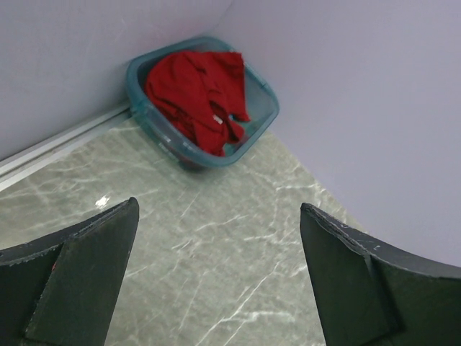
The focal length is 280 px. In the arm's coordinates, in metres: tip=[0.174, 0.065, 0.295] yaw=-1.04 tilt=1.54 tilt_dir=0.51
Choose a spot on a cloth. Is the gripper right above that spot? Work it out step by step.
Cloth: pixel (196, 88)
Spot straight below the gripper: (87, 306)
Offset right in the picture ≈ 0.063 m
Offset up in the picture ≈ 0.377 m
Picture right, in the arm's axes = (cos(yaw), sin(yaw)) = (cos(-1.04), sin(-1.04)) = (0.506, -0.862)
Picture up, in the arm's axes = (-sin(yaw), cos(yaw)) = (0.862, 0.506)
Move = offset right × picture right + offset up × picture up = 0.063 × (0.506, -0.862) + 0.377 × (0.862, 0.506) = (0.357, 0.136) m
New position = tip + move = (0.174, 0.065) + (0.357, 0.136) = (0.531, 0.201) m
Length of the move = √(0.357² + 0.136²) = 0.382 m
Lined up (within 0.02 m)? 0.382 ≥ 0.02, so no
